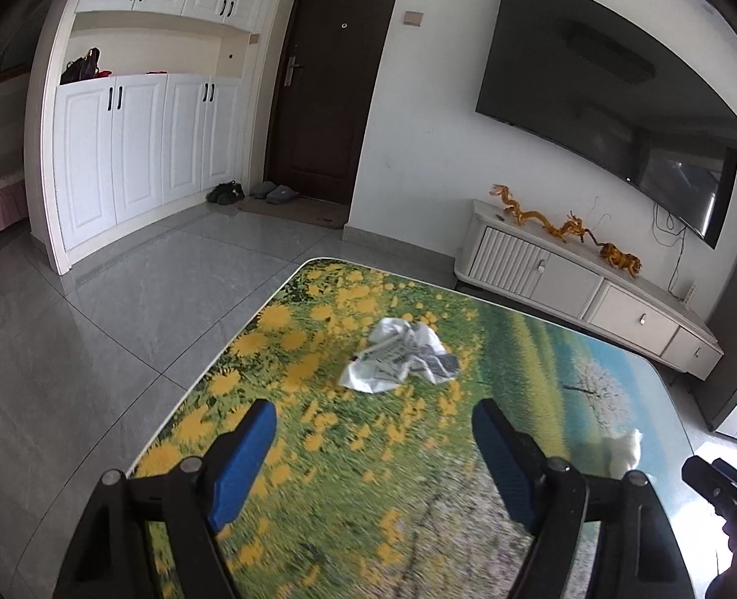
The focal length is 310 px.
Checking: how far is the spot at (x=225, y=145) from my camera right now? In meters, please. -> 1.861
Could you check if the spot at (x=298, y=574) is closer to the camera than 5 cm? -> No.
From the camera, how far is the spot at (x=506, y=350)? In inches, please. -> 12.1
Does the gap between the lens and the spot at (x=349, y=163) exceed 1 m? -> Yes.
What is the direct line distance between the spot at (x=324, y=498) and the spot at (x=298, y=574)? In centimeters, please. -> 5.3
